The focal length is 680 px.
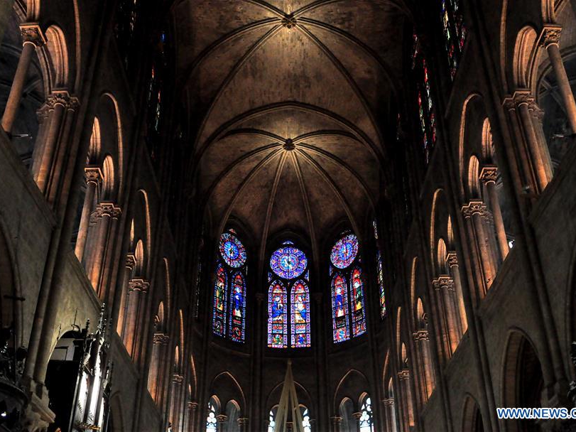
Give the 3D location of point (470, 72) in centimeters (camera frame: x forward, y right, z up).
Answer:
(1787, 478, 376)

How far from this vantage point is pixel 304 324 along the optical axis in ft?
116

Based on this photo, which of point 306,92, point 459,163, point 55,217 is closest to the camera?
point 55,217

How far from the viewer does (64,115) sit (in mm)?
14236

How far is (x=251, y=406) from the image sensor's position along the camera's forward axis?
32191 mm

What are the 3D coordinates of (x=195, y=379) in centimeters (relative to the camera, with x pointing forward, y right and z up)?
(3067, -414, -735)

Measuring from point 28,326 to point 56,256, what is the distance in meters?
1.74

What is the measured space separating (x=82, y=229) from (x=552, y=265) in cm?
1023

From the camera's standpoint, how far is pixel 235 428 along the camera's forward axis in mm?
33318

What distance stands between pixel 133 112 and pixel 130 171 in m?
2.05

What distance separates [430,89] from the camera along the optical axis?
22350 mm

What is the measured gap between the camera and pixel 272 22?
2700 centimetres

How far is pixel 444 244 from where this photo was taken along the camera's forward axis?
21.1 metres

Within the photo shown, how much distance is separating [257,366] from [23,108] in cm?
1702

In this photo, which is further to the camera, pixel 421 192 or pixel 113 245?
pixel 421 192

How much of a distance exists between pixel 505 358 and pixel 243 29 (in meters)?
17.2

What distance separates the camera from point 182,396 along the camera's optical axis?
89.8 ft

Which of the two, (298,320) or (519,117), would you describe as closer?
(519,117)

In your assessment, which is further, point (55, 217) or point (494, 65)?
point (494, 65)

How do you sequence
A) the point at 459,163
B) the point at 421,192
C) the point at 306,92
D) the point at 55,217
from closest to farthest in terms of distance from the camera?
the point at 55,217, the point at 459,163, the point at 421,192, the point at 306,92

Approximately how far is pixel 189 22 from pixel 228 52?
2.24 meters

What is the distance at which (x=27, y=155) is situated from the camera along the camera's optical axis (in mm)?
23487

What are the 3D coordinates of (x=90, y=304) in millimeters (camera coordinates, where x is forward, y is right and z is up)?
(15595, -4506, -2018)
